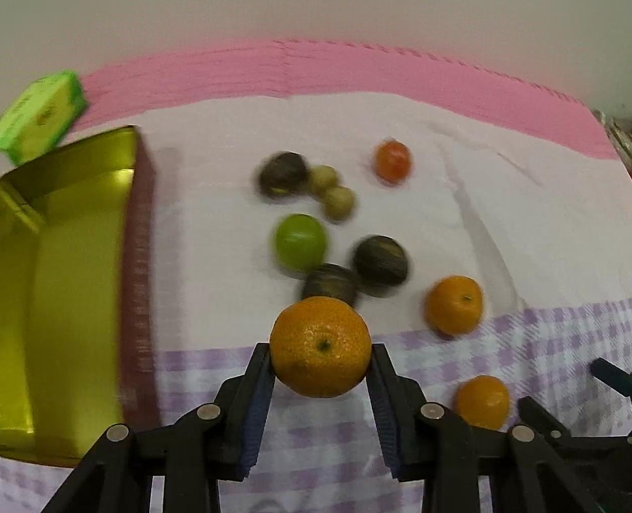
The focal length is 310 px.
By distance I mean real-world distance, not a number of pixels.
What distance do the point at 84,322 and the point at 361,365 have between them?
19.2cm

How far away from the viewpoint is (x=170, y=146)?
0.255 m

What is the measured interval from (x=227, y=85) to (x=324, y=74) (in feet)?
0.367

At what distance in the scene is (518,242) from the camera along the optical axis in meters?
0.238

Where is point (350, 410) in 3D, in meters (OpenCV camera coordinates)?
(0.020, 0.091, 0.170)

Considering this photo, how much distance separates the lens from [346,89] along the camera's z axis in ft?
1.020

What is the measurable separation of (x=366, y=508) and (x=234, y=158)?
0.277 meters

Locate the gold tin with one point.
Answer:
(44, 283)

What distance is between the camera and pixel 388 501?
0.470 ft

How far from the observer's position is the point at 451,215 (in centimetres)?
24.5

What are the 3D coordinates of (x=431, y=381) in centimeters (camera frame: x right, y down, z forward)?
(7.5, 8.1, 18.2)

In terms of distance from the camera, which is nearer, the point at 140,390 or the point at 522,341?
the point at 140,390

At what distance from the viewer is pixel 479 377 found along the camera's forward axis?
16.7 cm

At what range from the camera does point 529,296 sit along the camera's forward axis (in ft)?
0.680

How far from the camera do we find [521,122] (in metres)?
0.347

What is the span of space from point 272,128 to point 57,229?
217 millimetres

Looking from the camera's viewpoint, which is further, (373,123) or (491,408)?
(373,123)

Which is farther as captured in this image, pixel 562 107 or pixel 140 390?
pixel 562 107

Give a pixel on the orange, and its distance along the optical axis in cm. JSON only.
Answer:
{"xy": [321, 346], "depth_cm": 10.6}
